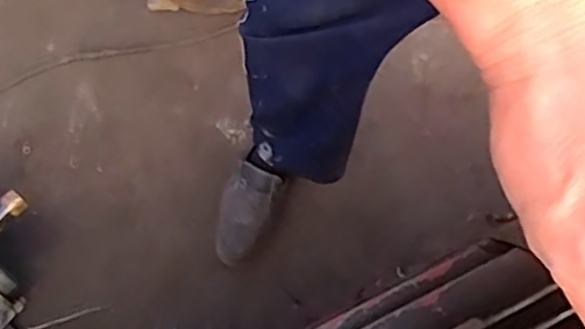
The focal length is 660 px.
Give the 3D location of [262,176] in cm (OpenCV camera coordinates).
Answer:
(-5.1, 1.8, 108.7)

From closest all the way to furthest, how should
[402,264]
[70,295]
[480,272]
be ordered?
[480,272] → [70,295] → [402,264]

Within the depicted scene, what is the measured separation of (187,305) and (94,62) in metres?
0.490

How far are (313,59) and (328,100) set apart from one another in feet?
0.261

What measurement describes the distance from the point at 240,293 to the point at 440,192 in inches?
15.69

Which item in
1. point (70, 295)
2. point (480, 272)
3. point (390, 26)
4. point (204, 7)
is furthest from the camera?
point (204, 7)

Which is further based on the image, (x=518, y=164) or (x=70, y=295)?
(x=70, y=295)

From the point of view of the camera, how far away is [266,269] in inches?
44.73

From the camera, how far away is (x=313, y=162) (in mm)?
1012

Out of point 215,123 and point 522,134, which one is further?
point 215,123

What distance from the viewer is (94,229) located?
1098mm

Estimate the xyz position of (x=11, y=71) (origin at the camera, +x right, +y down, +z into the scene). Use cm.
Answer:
(-53.3, -17.5, 118.5)

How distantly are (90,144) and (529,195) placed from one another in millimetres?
1062

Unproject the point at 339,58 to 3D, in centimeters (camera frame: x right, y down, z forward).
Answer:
(5.3, -12.4, 77.1)

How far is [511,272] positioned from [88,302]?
0.749 metres

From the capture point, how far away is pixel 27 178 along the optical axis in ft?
3.622

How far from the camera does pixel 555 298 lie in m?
0.450

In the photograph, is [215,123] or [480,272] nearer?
[480,272]

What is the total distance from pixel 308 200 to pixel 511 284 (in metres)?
0.714

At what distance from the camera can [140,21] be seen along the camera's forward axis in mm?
1268

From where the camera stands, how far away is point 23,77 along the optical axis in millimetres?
1183

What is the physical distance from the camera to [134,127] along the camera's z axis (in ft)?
3.905

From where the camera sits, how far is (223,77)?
1270 mm
